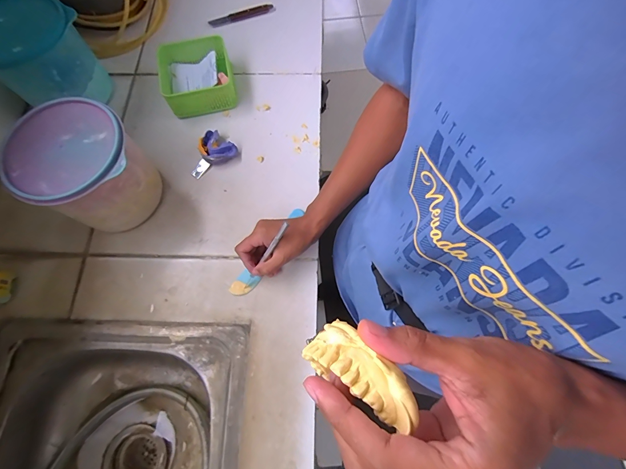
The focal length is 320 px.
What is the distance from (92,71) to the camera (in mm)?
597

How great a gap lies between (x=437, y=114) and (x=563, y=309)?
0.135 meters

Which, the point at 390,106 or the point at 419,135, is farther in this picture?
the point at 390,106

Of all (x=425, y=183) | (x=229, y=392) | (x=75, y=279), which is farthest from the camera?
(x=75, y=279)

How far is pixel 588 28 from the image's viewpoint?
12.6 cm

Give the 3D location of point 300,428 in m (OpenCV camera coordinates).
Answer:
(-0.018, 0.277, 0.457)

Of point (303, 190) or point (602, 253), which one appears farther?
point (303, 190)

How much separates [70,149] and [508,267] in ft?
1.757

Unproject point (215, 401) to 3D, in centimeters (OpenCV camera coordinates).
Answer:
(-14.4, 24.6, 47.1)

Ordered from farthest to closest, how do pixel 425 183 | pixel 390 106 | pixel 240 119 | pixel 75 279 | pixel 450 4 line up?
pixel 240 119
pixel 75 279
pixel 390 106
pixel 425 183
pixel 450 4

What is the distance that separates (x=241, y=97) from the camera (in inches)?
25.57

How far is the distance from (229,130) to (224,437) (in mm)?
525

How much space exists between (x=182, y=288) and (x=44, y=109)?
1.073 feet

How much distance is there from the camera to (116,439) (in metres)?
0.562

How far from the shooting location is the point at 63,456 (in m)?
0.526

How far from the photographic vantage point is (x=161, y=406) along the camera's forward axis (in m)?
0.573

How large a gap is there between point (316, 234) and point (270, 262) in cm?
8.2

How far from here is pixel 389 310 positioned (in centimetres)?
37.9

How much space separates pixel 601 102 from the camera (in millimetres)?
126

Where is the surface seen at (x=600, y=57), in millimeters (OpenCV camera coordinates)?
(110, -68, 124)

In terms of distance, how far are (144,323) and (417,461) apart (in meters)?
0.488

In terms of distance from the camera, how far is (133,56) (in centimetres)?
69.1

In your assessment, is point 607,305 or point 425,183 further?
point 425,183
